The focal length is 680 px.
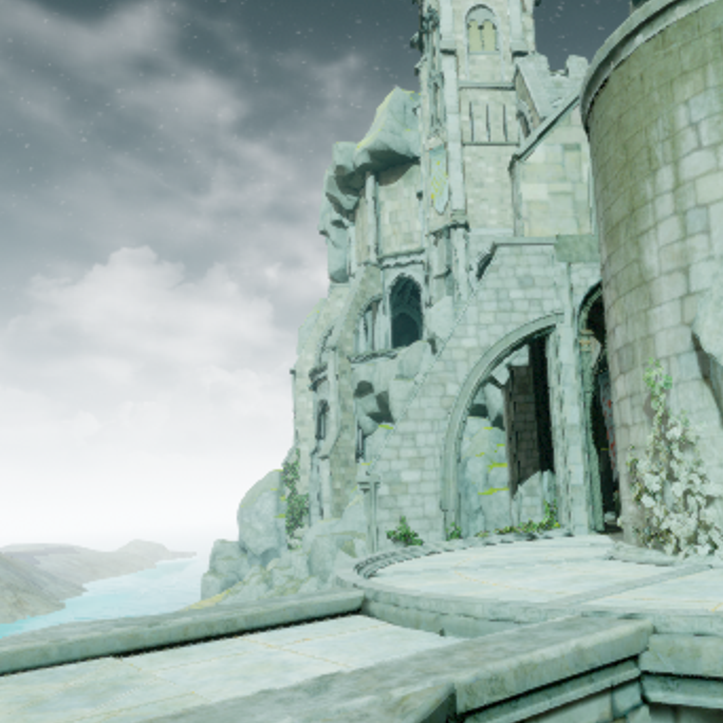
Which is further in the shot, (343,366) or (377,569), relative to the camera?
(343,366)

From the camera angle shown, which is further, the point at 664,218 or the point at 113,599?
the point at 113,599

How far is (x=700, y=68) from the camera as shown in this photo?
8.89m

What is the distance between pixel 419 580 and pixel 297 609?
2753 mm

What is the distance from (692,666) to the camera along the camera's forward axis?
3.85 m

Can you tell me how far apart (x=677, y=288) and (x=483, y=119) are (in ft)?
110

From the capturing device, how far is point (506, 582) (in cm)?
791

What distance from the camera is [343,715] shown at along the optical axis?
2.86 meters

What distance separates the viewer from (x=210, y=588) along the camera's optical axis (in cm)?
5023

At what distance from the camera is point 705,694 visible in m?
3.85

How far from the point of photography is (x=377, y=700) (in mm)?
3004

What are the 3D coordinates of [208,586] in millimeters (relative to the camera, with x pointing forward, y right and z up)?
(50498, -10774, -16577)

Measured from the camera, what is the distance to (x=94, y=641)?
5662 millimetres

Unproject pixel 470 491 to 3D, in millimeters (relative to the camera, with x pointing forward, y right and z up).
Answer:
(31609, 5337, -6289)

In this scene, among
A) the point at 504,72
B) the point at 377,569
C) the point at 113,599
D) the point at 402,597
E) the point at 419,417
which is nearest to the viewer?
the point at 402,597

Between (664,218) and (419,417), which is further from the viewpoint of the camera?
(419,417)

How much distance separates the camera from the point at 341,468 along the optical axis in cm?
3976

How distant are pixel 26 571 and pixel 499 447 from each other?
47.1 meters

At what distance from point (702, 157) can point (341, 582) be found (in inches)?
286

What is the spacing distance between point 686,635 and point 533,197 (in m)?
15.2

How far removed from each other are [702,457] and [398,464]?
29.6 feet

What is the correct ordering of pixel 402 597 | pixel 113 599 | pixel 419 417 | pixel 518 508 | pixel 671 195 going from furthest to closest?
pixel 113 599 > pixel 518 508 > pixel 419 417 > pixel 671 195 > pixel 402 597

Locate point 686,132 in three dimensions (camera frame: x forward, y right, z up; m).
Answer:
(8.95, 4.46, 3.13)
